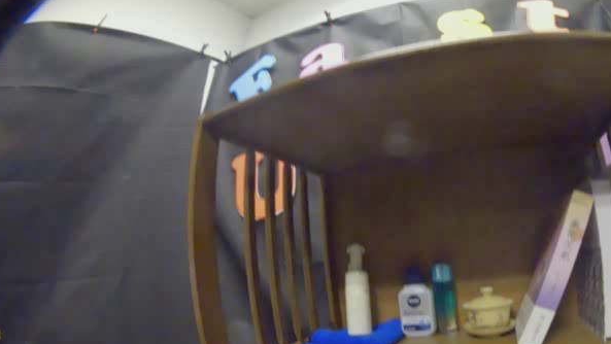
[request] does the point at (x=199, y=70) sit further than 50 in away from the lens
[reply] Yes
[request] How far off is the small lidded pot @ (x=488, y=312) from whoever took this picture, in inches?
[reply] Approximately 15.1 in.
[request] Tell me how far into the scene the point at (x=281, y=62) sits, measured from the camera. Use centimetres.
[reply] Depth: 142.2 cm.
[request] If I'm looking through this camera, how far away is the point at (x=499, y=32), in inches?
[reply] Depth: 37.2 in.
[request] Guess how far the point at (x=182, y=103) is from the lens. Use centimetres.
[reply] Estimated at 142.2 cm.
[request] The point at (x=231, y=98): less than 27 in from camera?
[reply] No
